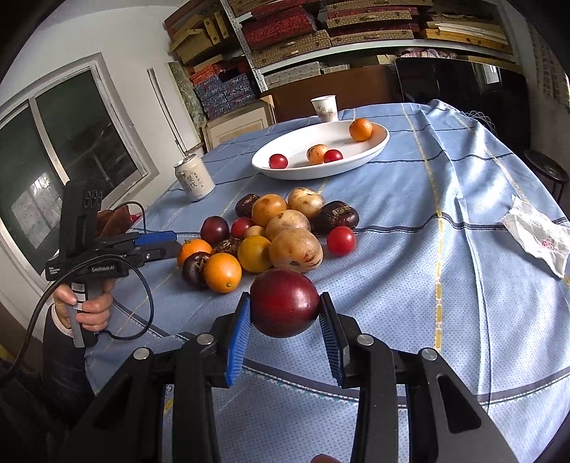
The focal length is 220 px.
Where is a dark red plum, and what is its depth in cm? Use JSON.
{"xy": [285, 303], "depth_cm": 10.8}
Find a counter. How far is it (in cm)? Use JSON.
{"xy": [445, 249], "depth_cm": 15.8}
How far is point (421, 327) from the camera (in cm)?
12.3
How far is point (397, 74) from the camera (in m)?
0.894
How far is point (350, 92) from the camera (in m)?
1.095
